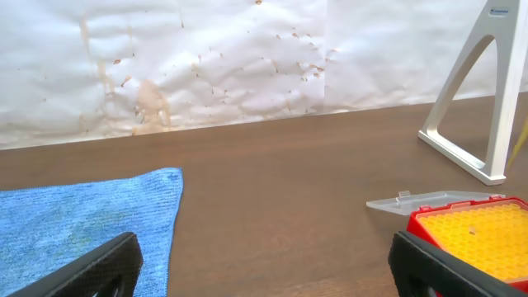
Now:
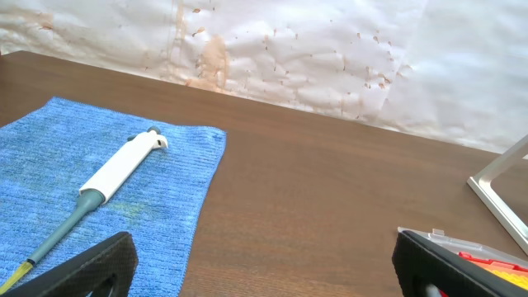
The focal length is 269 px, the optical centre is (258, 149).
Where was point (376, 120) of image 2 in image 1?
[324, 108]
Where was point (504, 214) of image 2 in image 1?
[457, 155]
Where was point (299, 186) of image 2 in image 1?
[264, 195]
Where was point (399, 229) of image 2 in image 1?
[369, 204]
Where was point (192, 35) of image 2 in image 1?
[121, 86]
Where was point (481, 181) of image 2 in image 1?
[428, 131]
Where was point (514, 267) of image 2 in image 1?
[471, 203]
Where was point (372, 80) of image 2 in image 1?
[306, 73]
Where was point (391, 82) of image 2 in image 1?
[324, 69]
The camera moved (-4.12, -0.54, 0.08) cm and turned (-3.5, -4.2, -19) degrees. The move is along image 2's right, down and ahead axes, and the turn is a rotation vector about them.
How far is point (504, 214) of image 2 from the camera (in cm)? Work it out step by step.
Match in image 1: (457, 155)
Lens distortion: small
Corrected for the turn = (457, 155) rotated by (3.5, 4.2, 19) degrees = (476, 210)
Shift in x = 476 - 504 = -28 px
Pixels from centre = 476 - 258 = 218 px
Depth = (focal length · move right - pixels from centre · move ahead) / shift = (269 · (-4.12) - 218 · 0.08) / (-28) = (-1108.28 - 17.44) / (-28) = -1125.72 / (-28) = 40.2 cm
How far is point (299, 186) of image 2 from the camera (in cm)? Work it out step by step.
Match in image 1: (264, 195)
Lens distortion: small
Corrected for the turn = (264, 195) rotated by (3.5, 4.2, 19) degrees = (271, 181)
Shift in x = 271 - 299 = -28 px
Pixels from centre = 271 - 258 = 13 px
Depth = (focal length · move right - pixels from centre · move ahead) / shift = (269 · (-4.12) - 13 · 0.08) / (-28) = (-1108.28 - 1.04) / (-28) = -1109.32 / (-28) = 39.6 cm
